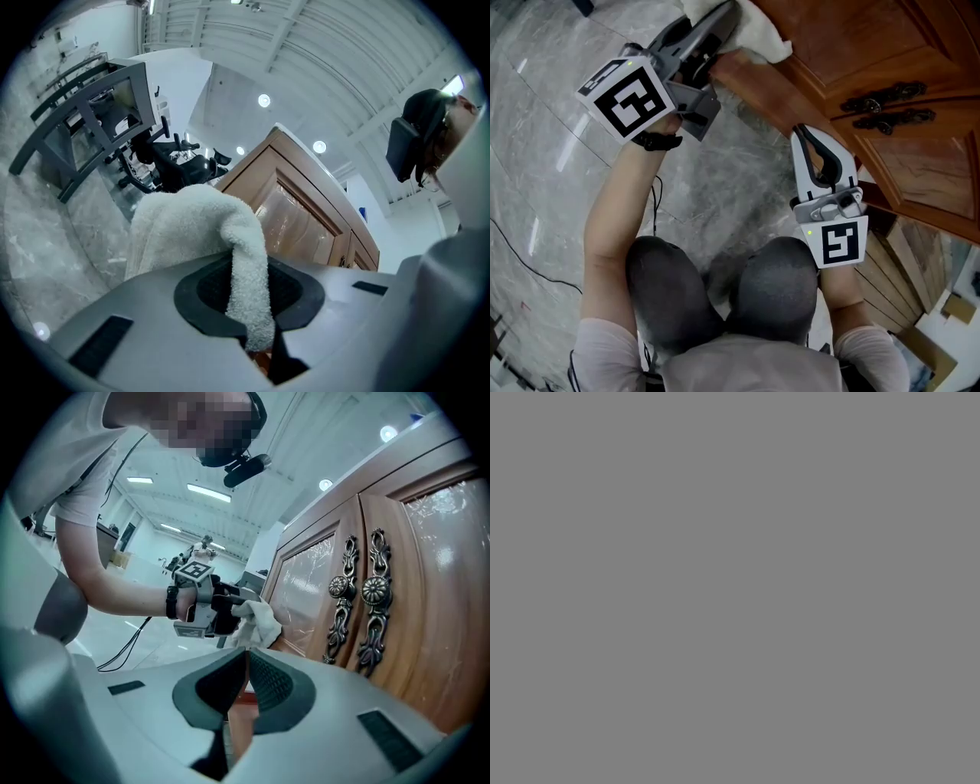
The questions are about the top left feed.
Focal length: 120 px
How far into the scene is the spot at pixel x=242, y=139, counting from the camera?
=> 712 cm
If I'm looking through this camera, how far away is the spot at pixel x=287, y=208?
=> 19 cm
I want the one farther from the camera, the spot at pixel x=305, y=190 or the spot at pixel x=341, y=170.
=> the spot at pixel x=341, y=170
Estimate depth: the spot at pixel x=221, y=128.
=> 746 cm
